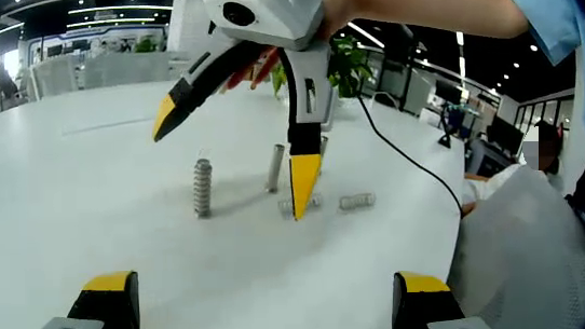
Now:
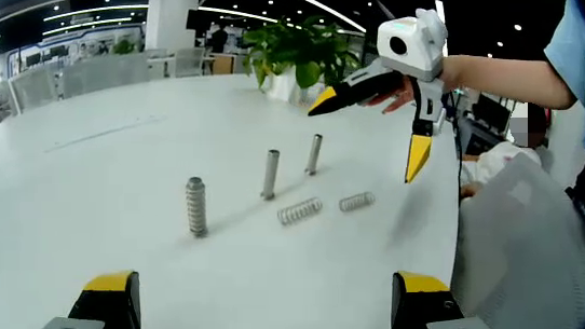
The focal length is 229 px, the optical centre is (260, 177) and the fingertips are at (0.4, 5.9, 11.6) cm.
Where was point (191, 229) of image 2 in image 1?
[196, 209]
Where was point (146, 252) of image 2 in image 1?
[149, 236]
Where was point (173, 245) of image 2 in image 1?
[176, 226]
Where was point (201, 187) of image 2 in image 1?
[208, 168]
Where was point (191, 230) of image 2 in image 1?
[195, 210]
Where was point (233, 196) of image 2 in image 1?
[238, 185]
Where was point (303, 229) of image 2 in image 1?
[304, 222]
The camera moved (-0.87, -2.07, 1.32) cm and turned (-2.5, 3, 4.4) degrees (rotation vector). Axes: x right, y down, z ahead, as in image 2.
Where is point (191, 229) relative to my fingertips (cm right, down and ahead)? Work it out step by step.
Match in image 1: (196, 209)
Lens distortion: too large to triangulate
Depth ~ 19.7 cm
Right of the camera ~ -6.3 cm
Down from the camera ~ 4.7 cm
Offset = (right, down, depth) - fingertips = (-6.3, 4.7, 19.7) - (0.4, 5.9, 11.6) = (-6.7, -1.2, 8.1) cm
Would the fingertips close on that exact spot? no
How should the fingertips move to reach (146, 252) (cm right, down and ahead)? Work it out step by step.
Match in image 1: (149, 236)
Lens distortion: too large to triangulate
Depth ~ 17.6 cm
Right of the camera ~ -10.1 cm
Down from the camera ~ 6.7 cm
Offset = (right, down, depth) - fingertips = (-10.1, 6.7, 17.6) - (0.4, 5.9, 11.6) = (-10.5, 0.8, 6.0) cm
Would the fingertips close on that exact spot? no
